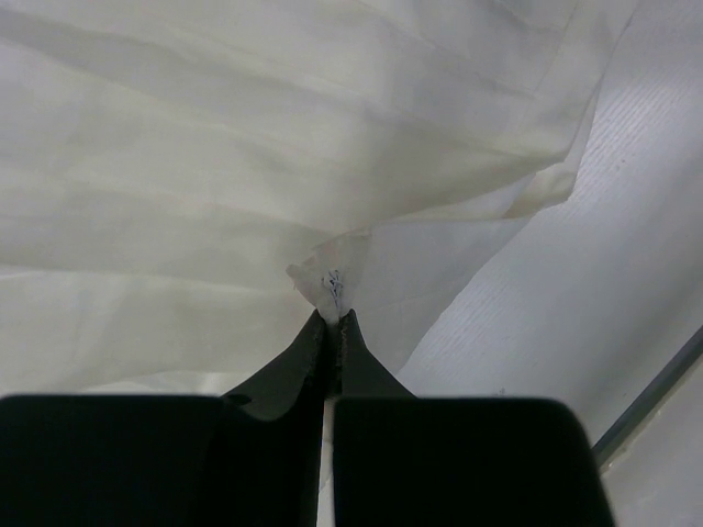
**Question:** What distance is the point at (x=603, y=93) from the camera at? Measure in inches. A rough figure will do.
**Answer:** 10

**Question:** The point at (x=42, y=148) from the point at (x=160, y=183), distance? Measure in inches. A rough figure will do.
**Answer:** 3

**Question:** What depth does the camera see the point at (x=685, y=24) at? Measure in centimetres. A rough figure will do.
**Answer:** 26

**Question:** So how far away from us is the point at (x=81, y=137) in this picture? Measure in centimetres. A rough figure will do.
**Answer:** 26

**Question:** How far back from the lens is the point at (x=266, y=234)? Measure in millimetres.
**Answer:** 275

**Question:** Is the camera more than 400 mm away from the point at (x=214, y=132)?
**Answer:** no

